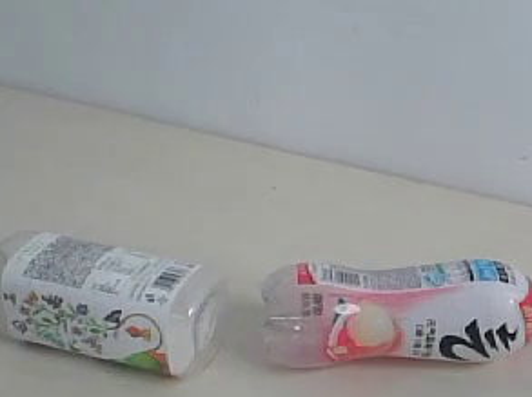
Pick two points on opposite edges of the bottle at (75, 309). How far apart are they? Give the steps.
Real size ≈ 6.9 cm
Opposite edges: (67, 351), (90, 243)
Size in the image = √((90 - 67)² + (351 - 243)²) = 110 px
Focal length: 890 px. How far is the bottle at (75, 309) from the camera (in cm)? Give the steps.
Depth = focal length × real size / size in the image = 890 × 6.9 / 110 = 55.8 cm
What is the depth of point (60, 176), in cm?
75.5
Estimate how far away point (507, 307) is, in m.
0.561
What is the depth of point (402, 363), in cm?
59.4
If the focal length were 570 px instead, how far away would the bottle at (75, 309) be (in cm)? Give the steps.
Depth = focal length × real size / size in the image = 570 × 6.9 / 110 = 35.8 cm
